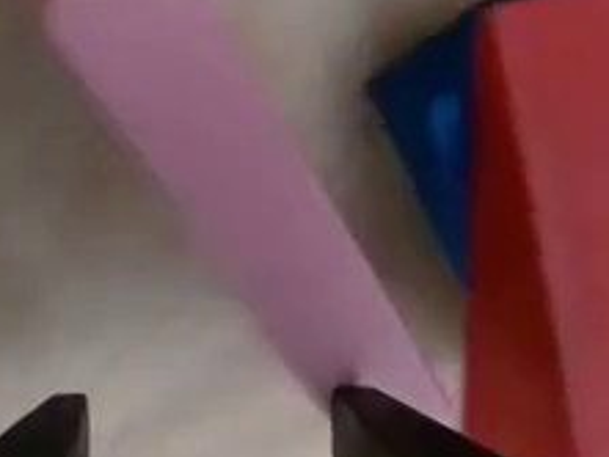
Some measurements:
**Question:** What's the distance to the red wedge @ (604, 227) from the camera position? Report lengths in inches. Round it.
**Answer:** 5 in

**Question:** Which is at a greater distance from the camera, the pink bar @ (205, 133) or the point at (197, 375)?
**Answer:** the point at (197, 375)

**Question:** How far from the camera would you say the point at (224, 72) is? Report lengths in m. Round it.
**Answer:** 0.10 m

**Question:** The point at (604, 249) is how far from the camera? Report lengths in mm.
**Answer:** 115 mm

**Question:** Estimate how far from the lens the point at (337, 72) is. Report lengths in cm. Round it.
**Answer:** 12 cm

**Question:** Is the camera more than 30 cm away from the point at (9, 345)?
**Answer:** nope

